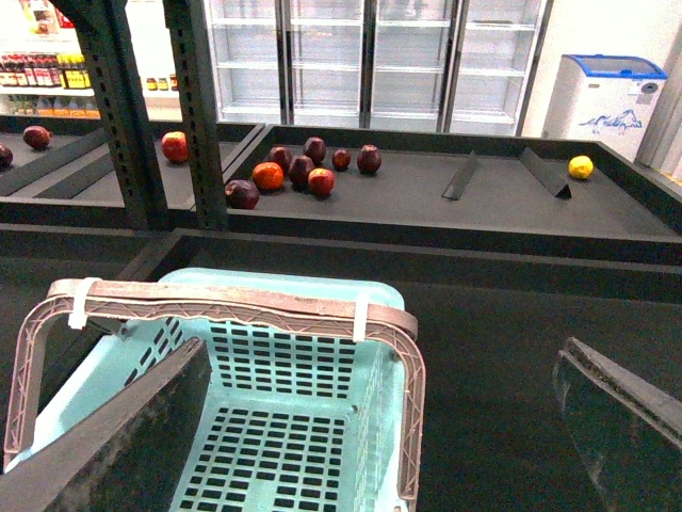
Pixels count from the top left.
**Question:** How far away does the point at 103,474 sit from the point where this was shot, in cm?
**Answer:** Approximately 6 centimeters

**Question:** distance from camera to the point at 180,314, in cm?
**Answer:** Approximately 31 centimeters

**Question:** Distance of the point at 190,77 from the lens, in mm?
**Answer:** Approximately 699 millimeters

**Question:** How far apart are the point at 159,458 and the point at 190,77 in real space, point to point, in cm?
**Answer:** Approximately 74 centimeters

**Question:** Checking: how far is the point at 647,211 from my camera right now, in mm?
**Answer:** Approximately 1167 millimeters

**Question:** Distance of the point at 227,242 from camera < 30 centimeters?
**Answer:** No

